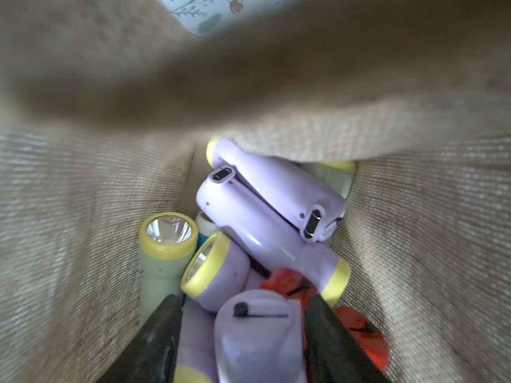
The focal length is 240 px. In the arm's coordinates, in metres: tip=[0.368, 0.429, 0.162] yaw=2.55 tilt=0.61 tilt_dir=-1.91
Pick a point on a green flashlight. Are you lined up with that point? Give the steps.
Green flashlight: pixel (163, 255)
Spot straight below the gripper: (265, 268)
Offset right in the picture ≈ -0.075 m
Offset up in the picture ≈ 0.004 m
Picture right, in the arm's axes = (cos(yaw), sin(yaw)) = (cos(2.55), sin(2.55)) = (-0.830, 0.558)
Picture up, in the arm's axes = (-sin(yaw), cos(yaw)) = (-0.558, -0.830)
Move = offset right * picture right + offset up * picture up = -0.075 * (-0.830, 0.558) + 0.004 * (-0.558, -0.830) = (0.060, -0.045) m
New position = tip + move = (0.368, 0.429) + (0.060, -0.045) = (0.428, 0.384) m
Length of the move = sqrt(0.060^2 + (-0.045)^2) = 0.075 m
Lined up (within 0.02 m)? 0.075 >= 0.02, so no
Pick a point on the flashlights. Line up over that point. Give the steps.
Flashlights: pixel (270, 214)
Spot straight below the gripper: (265, 268)
Offset right in the picture ≈ 0.003 m
Offset up in the picture ≈ 0.032 m
Picture right, in the arm's axes = (cos(yaw), sin(yaw)) = (cos(2.55), sin(2.55)) = (-0.830, 0.558)
Picture up, in the arm's axes = (-sin(yaw), cos(yaw)) = (-0.558, -0.830)
Move = offset right * picture right + offset up * picture up = 0.003 * (-0.830, 0.558) + 0.032 * (-0.558, -0.830) = (-0.020, -0.025) m
New position = tip + move = (0.368, 0.429) + (-0.020, -0.025) = (0.348, 0.404) m
Length of the move = sqrt((-0.020)^2 + (-0.025)^2) = 0.032 m
Lined up to begin with (within 0.02 m)? 0.032 >= 0.02, so no
